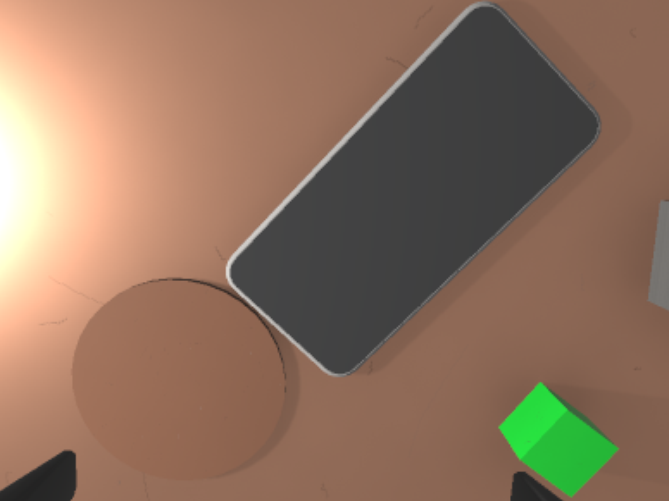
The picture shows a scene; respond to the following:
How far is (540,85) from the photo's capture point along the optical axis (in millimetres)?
227

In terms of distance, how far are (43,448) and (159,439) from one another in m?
0.06

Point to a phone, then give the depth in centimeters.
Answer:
[414, 190], 23.3 centimeters

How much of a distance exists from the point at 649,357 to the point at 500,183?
4.11 inches

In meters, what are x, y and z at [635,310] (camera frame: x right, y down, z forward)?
(0.128, 0.026, 0.253)

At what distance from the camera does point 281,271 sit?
0.776 feet

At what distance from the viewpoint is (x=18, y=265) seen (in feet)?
0.79

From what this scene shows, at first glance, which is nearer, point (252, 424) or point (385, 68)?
point (385, 68)

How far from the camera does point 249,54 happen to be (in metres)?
0.23

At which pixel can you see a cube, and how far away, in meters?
(557,439), 0.233 meters

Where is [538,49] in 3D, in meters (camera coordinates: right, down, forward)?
(0.077, -0.076, 0.226)

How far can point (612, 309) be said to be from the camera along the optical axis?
253mm

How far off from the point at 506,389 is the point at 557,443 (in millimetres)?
32

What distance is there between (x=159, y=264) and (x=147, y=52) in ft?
0.28

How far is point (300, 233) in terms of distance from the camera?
0.768 ft

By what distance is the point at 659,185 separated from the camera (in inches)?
9.61

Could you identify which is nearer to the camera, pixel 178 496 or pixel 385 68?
pixel 385 68

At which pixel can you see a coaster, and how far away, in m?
(178, 379), 0.248 m

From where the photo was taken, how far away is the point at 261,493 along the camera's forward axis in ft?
0.86
